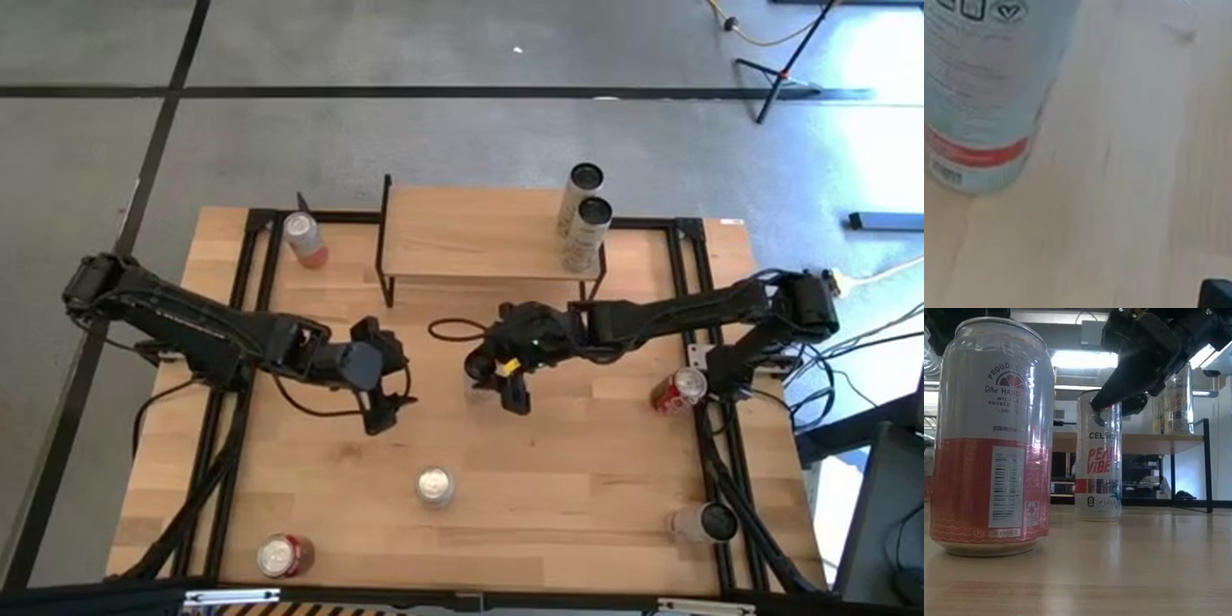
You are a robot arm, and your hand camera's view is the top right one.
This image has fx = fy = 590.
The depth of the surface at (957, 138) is 0.229 metres.
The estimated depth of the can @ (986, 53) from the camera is 0.184 metres.
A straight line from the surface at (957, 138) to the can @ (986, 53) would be 0.054 metres long.
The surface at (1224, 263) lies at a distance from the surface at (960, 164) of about 0.136 metres.
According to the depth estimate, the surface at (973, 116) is 0.215 metres from the camera.
